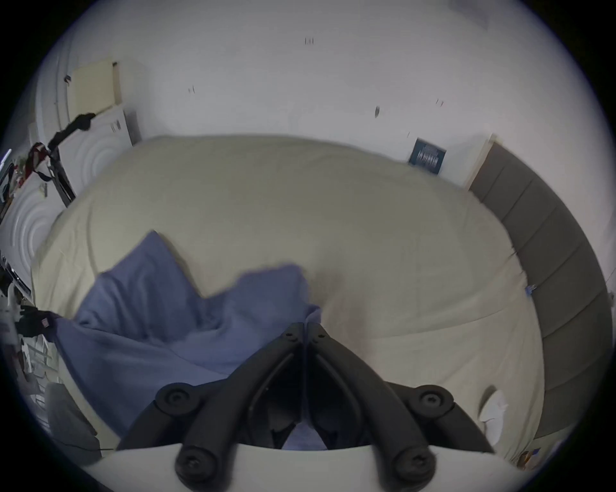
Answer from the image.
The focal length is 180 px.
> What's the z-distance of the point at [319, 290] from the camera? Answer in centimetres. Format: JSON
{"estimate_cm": 27.0}
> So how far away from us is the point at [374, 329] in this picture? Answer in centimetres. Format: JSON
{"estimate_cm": 23.6}
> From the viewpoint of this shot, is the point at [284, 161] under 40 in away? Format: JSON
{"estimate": true}
